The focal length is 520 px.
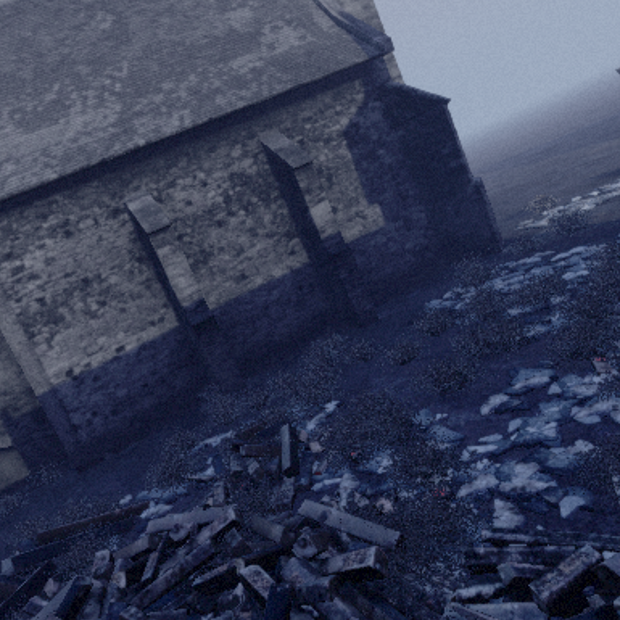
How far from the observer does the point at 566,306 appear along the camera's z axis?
34.0 ft

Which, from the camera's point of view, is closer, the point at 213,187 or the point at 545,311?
the point at 545,311

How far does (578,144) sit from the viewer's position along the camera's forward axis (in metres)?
35.0

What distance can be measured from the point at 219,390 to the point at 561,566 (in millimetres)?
9867

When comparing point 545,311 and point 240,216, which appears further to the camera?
point 240,216

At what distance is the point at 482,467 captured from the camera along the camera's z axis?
21.5ft

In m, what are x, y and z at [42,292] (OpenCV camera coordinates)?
(-6.68, -0.44, 12.04)

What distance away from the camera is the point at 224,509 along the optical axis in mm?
7162

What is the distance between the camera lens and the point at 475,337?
10267 mm

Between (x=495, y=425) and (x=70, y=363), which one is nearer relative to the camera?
(x=495, y=425)

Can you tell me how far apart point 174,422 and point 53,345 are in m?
3.72

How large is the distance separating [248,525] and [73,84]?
13.0 meters

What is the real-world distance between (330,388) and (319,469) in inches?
121

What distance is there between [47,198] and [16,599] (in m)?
9.04

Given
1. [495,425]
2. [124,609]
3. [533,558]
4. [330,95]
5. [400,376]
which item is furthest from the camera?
[330,95]

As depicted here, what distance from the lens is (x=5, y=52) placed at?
13.9 meters

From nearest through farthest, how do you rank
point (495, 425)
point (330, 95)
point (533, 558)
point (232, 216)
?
point (533, 558) → point (495, 425) → point (232, 216) → point (330, 95)

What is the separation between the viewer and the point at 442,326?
460 inches

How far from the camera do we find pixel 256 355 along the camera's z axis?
1460cm

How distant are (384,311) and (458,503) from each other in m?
10.0

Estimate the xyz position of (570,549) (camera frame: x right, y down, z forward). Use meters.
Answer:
(2.25, 2.12, 4.89)

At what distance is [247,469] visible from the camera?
849cm

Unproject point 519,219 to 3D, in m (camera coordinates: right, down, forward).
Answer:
(7.49, -3.29, 20.27)
